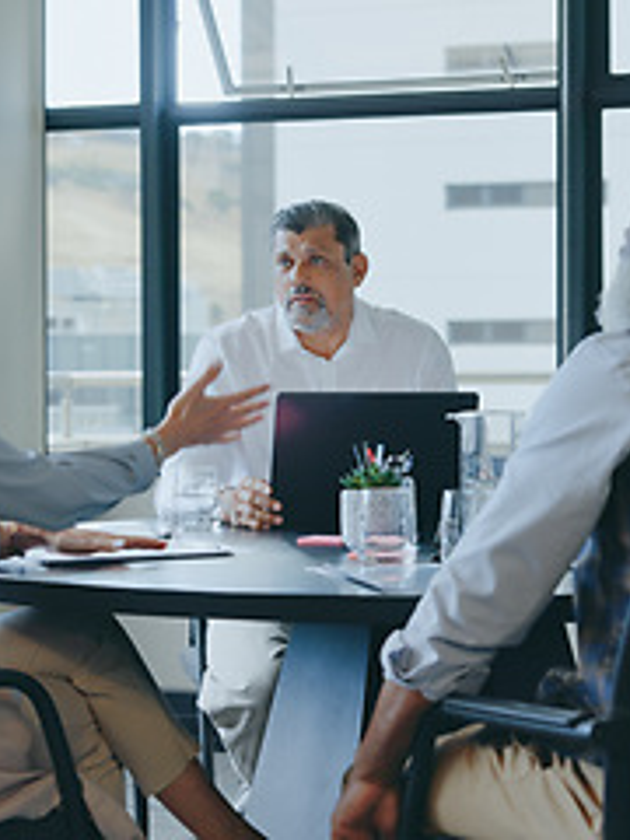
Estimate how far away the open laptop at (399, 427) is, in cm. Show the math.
Edge pixels: (271, 469), (459, 469)
True size ≈ 34.6 cm
Size in pixels = 459 - 271 = 188 px
Focal length ≈ 1550 px
Depth = focal length × true size / size in pixels = 1550 × 34.6 / 188 = 285.3 cm
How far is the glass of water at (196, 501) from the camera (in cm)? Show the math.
Edge pixels: (192, 465), (192, 537)
True size ≈ 13.6 cm
Size in pixels = 537 - 465 = 72 px
Depth = focal length × true size / size in pixels = 1550 × 13.6 / 72 = 292.8 cm
